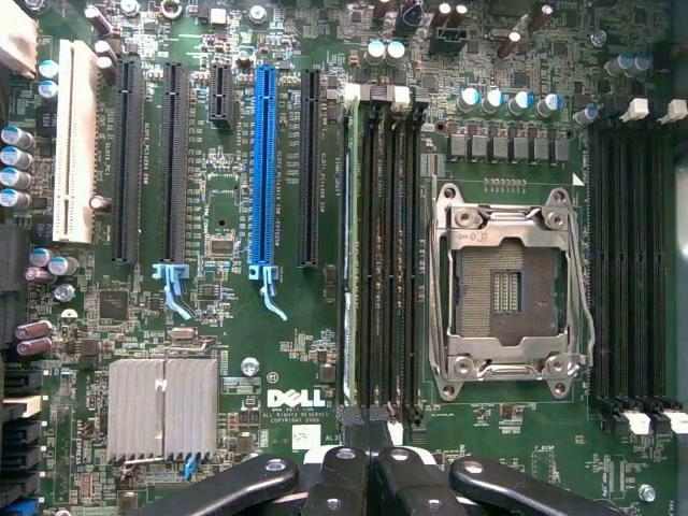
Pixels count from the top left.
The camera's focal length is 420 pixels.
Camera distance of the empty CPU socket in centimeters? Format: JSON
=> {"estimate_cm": 20.3}
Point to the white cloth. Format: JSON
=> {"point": null}
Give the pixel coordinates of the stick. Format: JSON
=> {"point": [349, 248]}
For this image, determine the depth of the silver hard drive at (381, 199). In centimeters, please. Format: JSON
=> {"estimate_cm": null}
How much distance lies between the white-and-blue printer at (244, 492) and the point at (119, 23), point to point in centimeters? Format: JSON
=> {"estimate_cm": null}
